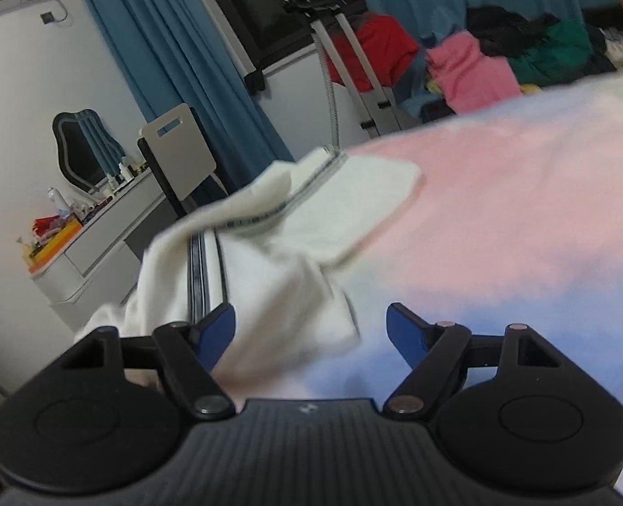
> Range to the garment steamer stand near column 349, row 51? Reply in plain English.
The garment steamer stand near column 349, row 51 is at a depth of 113.4 centimeters.
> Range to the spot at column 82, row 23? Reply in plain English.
The spot at column 82, row 23 is at a depth of 146.7 centimeters.
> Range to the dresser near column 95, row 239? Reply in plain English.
The dresser near column 95, row 239 is at a depth of 120.3 centimeters.
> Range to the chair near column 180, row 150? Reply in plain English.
The chair near column 180, row 150 is at a depth of 138.3 centimeters.
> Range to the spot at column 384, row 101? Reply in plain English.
The spot at column 384, row 101 is at a depth of 122.4 centimeters.
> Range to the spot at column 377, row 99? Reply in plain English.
The spot at column 377, row 99 is at a depth of 122.7 centimeters.
